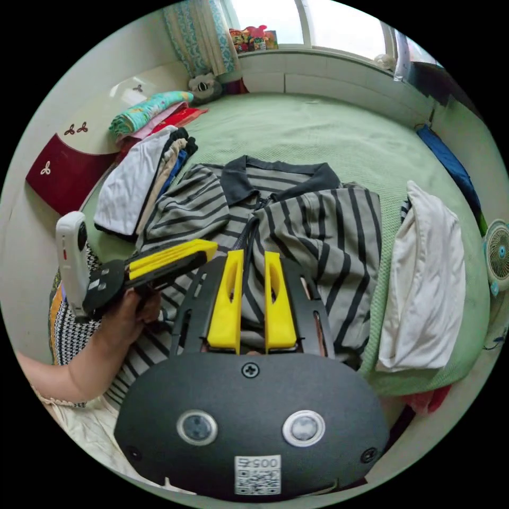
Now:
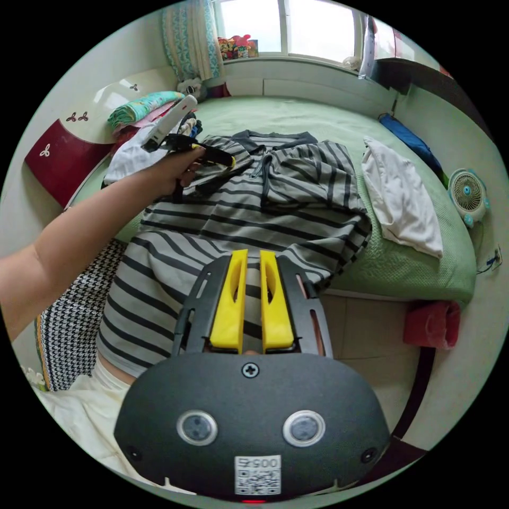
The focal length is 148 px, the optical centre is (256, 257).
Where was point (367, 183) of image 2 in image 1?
[392, 285]
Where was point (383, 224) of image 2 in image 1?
[380, 360]
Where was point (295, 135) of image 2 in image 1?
[309, 168]
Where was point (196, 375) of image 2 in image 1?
on the gripper
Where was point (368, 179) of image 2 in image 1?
[395, 279]
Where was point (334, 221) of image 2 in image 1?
hidden
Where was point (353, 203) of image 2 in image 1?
[350, 338]
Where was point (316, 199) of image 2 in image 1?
hidden
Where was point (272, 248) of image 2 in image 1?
hidden
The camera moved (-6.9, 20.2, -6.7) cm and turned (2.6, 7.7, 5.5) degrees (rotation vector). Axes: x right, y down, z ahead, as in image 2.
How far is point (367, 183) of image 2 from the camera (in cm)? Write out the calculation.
Match in image 1: (392, 285)
Lens distortion: too large to triangulate
Depth ≈ 25.6 cm
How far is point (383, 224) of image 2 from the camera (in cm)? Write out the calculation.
Match in image 1: (380, 360)
Lens distortion: too large to triangulate
Depth ≈ 21.9 cm
